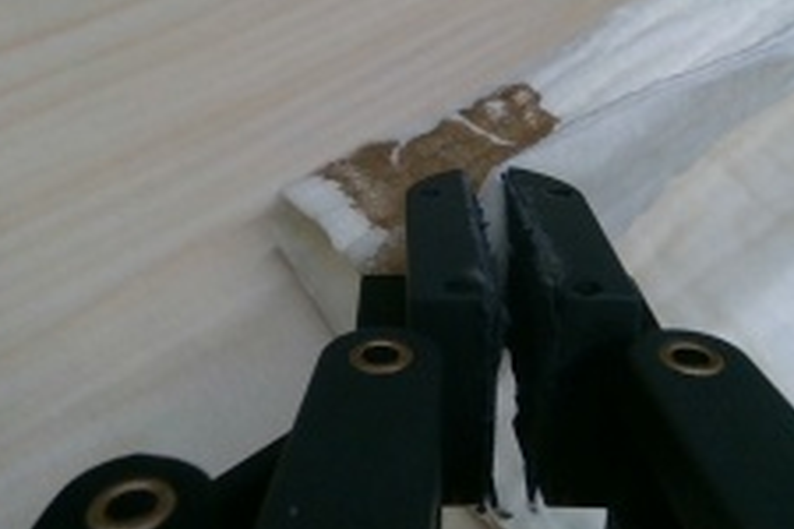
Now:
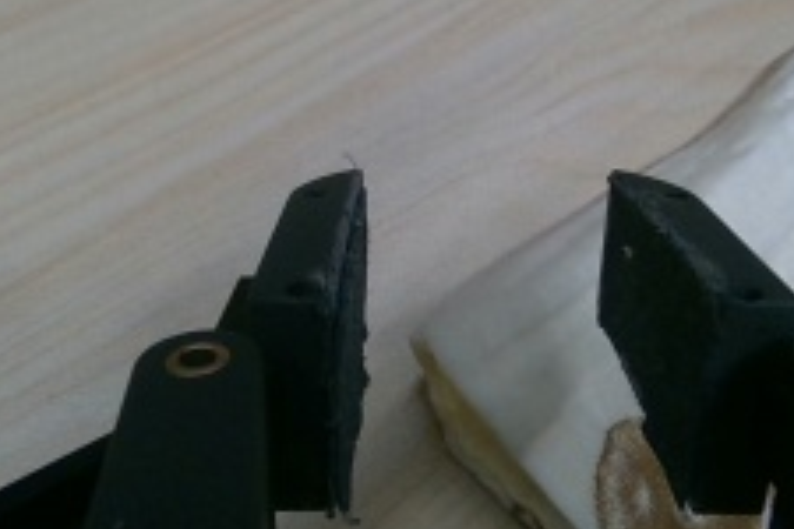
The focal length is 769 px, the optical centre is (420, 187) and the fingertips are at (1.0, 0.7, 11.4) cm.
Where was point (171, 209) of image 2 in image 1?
[192, 261]
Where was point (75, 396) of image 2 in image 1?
[113, 417]
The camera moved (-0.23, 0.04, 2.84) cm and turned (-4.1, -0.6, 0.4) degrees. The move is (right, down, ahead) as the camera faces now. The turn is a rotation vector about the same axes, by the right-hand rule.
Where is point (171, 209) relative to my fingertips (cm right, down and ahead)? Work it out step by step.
In image 1: (192, 261)
Lens distortion: small
With the camera's turn undone = (192, 261) rotated by (4.1, 0.6, -0.4) degrees = (202, 207)
Parallax in x = 202 - 171 = 31 px
Pixels from centre = 202 - 420 = -218 px
Depth = (focal length * move right - pixels from centre * move ahead) / parallax = (769 * (-0.23) - (-218) * 2.84) / 31 = (-176.87 - (-619.12)) / 31 = 442.25 / 31 = 14.3 cm
Right of the camera = (x - centre x) * depth / focal length = (171 - 420) * 14.3 / 769 = -4.6 cm
Down from the camera = (y - centre y) * depth / focal length = (209 - 187) * 14.3 / 769 = 0.4 cm
Offset = (right, down, depth) - fingertips = (-4.6, 0.4, 14.3) - (1.0, 0.7, 11.4) = (-5.6, -0.3, 2.9) cm
Between the fingers? no
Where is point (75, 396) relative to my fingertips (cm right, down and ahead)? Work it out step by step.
In image 1: (113, 417)
Lens distortion: small
With the camera's turn undone = (113, 417) rotated by (4.1, 0.6, -0.4) degrees = (129, 359)
Parallax in x = 129 - 75 = 54 px
Pixels from centre = 129 - 420 = -291 px
Depth = (focal length * move right - pixels from centre * move ahead) / parallax = (769 * (-0.23) - (-291) * 2.84) / 54 = (-176.87 - (-826.44)) / 54 = 649.57 / 54 = 12.0 cm
Right of the camera = (x - centre x) * depth / focal length = (75 - 420) * 12.0 / 769 = -5.4 cm
Down from the camera = (y - centre y) * depth / focal length = (396 - 187) * 12.0 / 769 = 3.3 cm
Offset = (right, down, depth) - fingertips = (-5.4, 3.3, 12.0) - (1.0, 0.7, 11.4) = (-6.4, 2.6, 0.6) cm
Between the fingers? no
